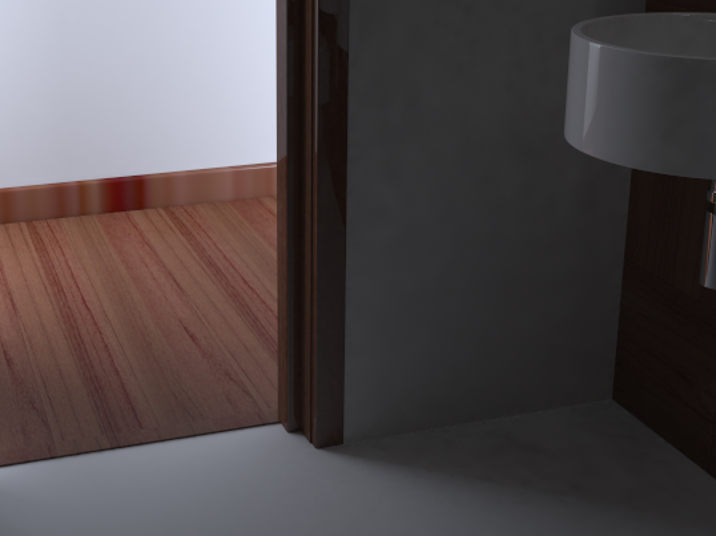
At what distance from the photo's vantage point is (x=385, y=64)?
6.97 feet

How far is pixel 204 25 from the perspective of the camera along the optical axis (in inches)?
141

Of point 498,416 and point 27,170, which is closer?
point 498,416

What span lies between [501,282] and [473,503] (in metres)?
0.44

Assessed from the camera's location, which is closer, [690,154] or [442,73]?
[690,154]

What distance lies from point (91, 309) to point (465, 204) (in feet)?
3.67

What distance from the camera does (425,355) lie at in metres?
2.38

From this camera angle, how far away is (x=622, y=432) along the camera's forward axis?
2455mm

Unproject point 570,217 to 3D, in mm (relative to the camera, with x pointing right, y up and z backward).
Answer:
(417, 102, -2392)

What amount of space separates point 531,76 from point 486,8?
0.55 feet

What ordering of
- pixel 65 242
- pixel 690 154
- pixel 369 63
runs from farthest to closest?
pixel 65 242 → pixel 369 63 → pixel 690 154

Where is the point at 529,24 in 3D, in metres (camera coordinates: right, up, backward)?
(0.32, 0.45, -2.21)

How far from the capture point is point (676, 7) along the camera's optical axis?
2.20 m

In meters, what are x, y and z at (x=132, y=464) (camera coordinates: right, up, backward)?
(-0.43, -0.38, -2.27)

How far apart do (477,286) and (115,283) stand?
3.77 feet

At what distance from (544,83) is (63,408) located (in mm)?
1183

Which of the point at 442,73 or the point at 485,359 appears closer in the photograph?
the point at 442,73

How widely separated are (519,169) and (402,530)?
714mm

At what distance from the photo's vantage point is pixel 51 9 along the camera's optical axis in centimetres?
339

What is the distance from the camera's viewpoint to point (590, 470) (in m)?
2.32

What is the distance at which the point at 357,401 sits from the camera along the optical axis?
7.71 feet

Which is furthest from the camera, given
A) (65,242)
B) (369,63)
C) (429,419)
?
(65,242)

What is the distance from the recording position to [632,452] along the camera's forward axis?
2.38m
